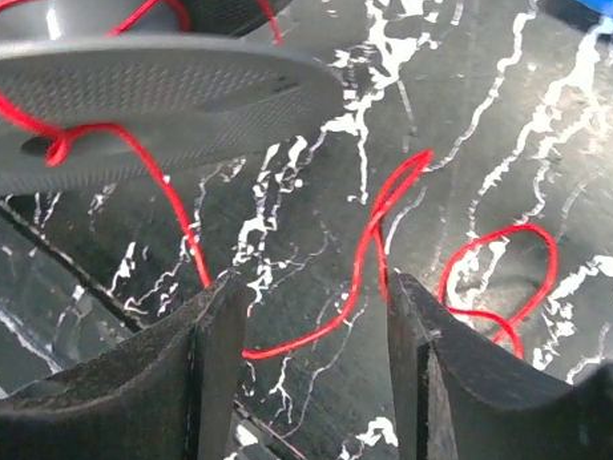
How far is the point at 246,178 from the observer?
1.204 ft

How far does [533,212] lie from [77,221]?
1.036 ft

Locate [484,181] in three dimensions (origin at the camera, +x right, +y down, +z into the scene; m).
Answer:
(0.096, -0.026, 0.304)

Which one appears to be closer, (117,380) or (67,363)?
(117,380)

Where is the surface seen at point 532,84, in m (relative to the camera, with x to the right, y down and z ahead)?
(0.118, -0.076, 0.291)

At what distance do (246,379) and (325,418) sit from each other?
5.7 cm

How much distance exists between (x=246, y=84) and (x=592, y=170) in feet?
0.624

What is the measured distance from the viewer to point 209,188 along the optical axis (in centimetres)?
38.0

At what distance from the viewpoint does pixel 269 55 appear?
162mm

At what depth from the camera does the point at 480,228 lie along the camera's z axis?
30.7cm

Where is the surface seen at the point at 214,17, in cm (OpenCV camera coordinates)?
(-4.0, -9.2, 25.1)

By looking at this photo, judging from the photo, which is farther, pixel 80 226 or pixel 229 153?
pixel 80 226

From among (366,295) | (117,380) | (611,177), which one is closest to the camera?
(117,380)

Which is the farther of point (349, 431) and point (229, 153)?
point (349, 431)

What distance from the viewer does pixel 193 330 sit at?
0.332 ft

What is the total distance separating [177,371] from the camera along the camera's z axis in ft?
0.289

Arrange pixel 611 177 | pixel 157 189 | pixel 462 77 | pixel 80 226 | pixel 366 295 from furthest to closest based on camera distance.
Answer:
pixel 80 226
pixel 157 189
pixel 366 295
pixel 462 77
pixel 611 177

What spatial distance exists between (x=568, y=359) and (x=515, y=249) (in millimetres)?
63

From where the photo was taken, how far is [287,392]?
14.34 inches

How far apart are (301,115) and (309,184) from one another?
0.113 m

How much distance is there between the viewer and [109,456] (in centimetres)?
6.3

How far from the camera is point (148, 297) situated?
0.407 metres
